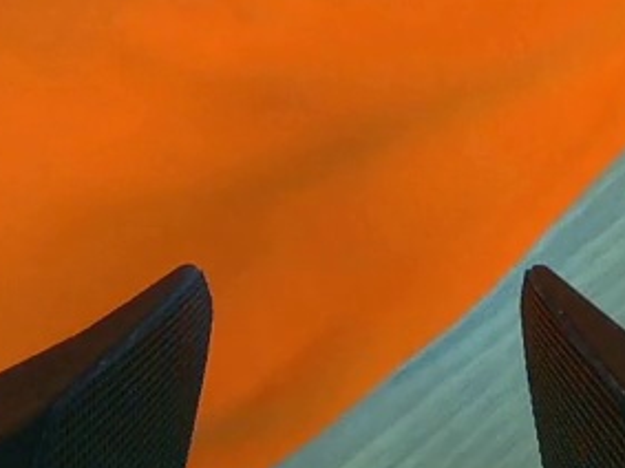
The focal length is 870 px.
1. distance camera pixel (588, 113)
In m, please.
0.241
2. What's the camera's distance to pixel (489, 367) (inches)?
9.4
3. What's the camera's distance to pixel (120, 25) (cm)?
20.3
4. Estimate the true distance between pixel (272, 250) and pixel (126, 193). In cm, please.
3.8
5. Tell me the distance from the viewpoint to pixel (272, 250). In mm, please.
219
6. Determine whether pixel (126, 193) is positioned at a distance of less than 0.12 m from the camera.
Nope
